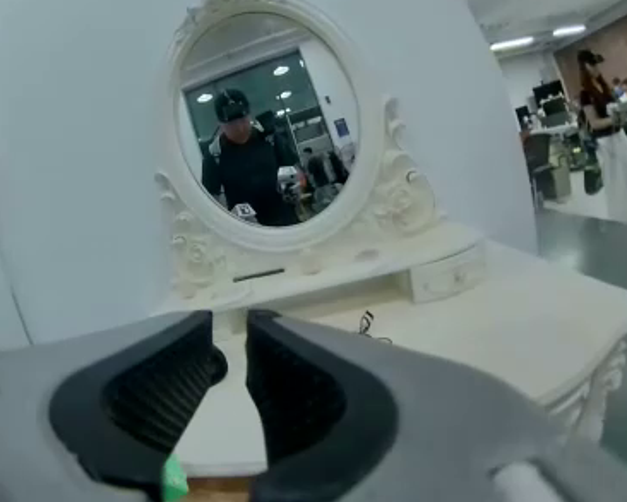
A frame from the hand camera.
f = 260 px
* **the spot at pixel x=47, y=105 observed depth:** 0.459 metres
* **the spot at pixel x=434, y=345 or the spot at pixel x=388, y=122 farther away:** the spot at pixel x=388, y=122
* **viewer distance to the spot at pixel x=333, y=304:** 0.633 metres
* **depth to the spot at pixel x=0, y=153:** 0.480 metres
* **distance from camera to the spot at pixel x=7, y=134:** 0.463 metres
* **the spot at pixel x=201, y=280 depth value:** 0.627 metres
* **real distance the spot at pixel x=434, y=345 to the spot at pixel x=388, y=122:** 0.452 metres
* **distance the spot at pixel x=333, y=304 to the spot at pixel x=47, y=105:** 1.090 metres
